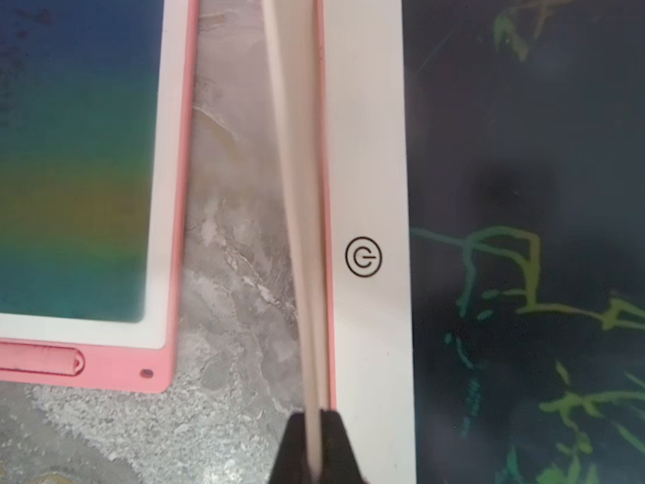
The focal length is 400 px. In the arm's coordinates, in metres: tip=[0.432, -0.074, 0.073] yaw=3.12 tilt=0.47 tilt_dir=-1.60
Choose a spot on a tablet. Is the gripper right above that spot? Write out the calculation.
Tablet: pixel (606, 63)
Where the gripper would land: (315, 358)
Error right in the image ≈ 0.079 m
Error up in the image ≈ 0.086 m
Image right, in the arm's axes = (cos(yaw), sin(yaw)) = (cos(3.12), sin(3.12)) = (-1.000, 0.022)
Image up, in the arm's axes = (-sin(yaw), cos(yaw)) = (-0.022, -1.000)
Move = error right × image right + error up × image up = 0.079 × (-1.000, 0.022) + 0.086 × (-0.022, -1.000) = (-0.081, -0.084) m
New position = tip + move = (0.432, -0.074) + (-0.081, -0.084) = (0.351, -0.158) m
Distance to move = √((-0.081)² + (-0.084)²) = 0.117 m
Lined up (within 0.02 m)? 0.117 ≥ 0.02, so no
